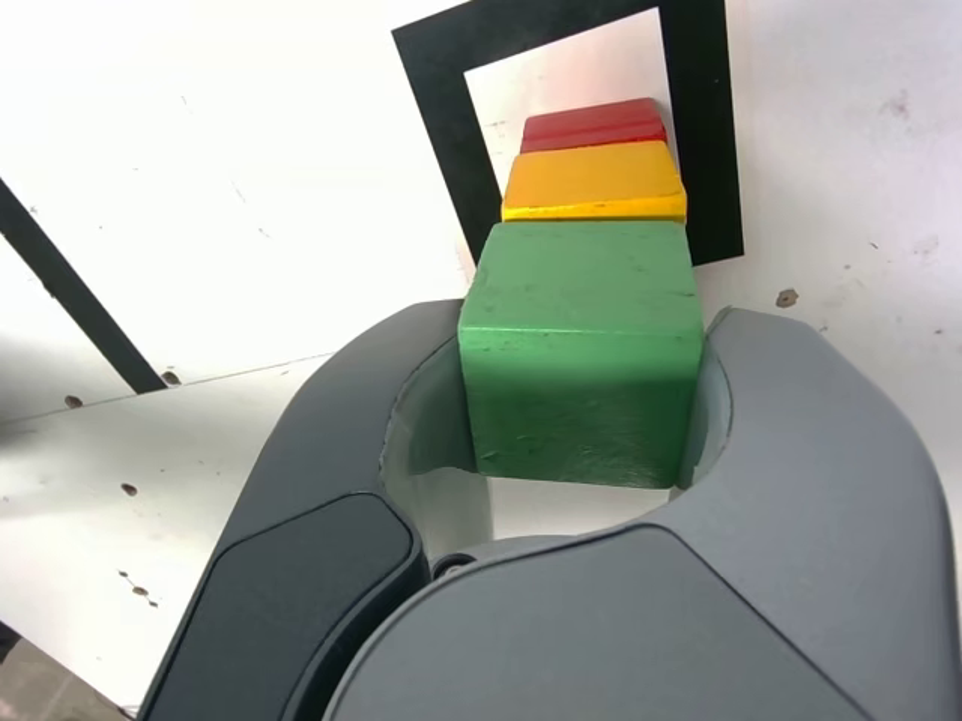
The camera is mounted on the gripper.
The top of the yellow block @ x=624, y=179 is 8.2 cm above the work surface.
